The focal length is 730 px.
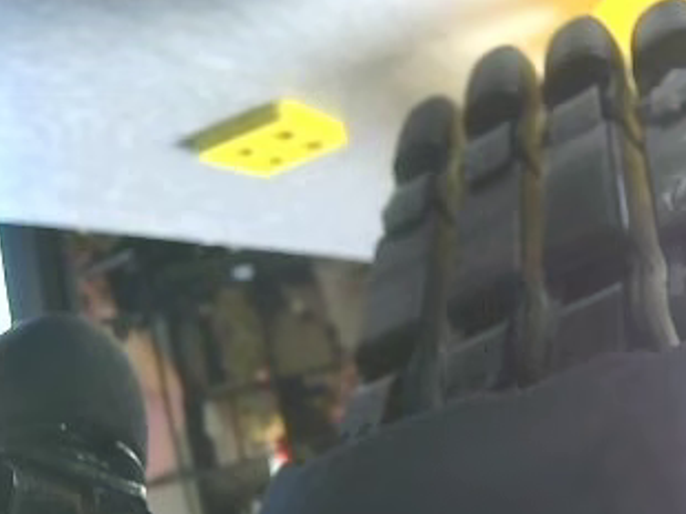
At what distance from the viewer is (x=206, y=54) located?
0.711 feet

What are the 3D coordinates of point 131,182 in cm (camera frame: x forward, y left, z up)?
(29.6, 7.9, 2.8)

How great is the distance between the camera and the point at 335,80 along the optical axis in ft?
0.81

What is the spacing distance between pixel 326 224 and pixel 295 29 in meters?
0.21

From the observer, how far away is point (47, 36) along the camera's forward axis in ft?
0.64

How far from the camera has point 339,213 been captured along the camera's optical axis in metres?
0.40

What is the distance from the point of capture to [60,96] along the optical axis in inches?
8.86

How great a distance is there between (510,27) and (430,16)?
31 mm

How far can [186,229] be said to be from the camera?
366 millimetres

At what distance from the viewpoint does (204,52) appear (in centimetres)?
21.5

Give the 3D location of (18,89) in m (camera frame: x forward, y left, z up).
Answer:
(0.218, 0.088, 0.046)

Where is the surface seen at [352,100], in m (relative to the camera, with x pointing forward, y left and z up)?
(0.266, -0.004, 0.056)

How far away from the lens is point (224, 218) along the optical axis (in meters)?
0.36

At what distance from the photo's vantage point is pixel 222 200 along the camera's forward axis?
340 millimetres
